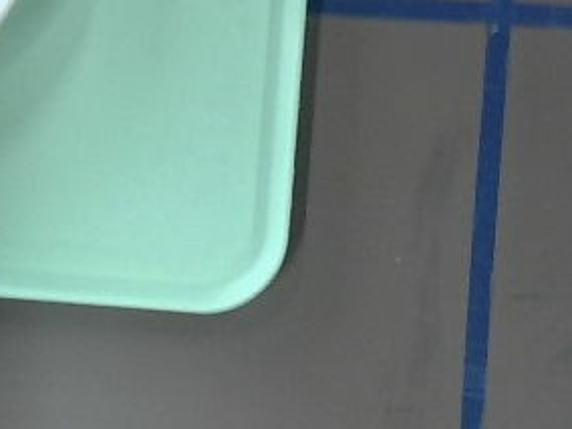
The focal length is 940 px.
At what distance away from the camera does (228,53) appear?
15.61 inches

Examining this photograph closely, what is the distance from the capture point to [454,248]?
0.399 m

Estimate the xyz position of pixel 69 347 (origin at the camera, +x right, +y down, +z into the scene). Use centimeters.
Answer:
(-9.2, 5.6, 39.3)

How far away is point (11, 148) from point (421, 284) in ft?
0.600

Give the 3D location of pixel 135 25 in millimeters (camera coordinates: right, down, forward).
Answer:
(-63, -79, 396)

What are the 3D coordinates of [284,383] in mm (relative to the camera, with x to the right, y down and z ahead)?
(0, 72, 396)

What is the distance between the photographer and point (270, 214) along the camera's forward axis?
1.281 ft

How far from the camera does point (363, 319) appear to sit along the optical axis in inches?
15.66

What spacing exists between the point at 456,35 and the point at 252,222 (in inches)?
4.60

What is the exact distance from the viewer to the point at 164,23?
0.396m

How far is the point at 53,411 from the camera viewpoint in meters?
0.393

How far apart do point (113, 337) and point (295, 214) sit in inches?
3.66

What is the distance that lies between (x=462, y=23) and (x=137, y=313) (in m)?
0.184

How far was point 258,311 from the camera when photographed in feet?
1.300

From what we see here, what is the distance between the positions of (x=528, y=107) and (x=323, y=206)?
3.80 inches

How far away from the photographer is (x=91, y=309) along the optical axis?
0.393 m

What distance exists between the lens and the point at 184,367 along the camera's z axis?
1.295 feet

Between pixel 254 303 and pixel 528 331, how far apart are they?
0.386 feet
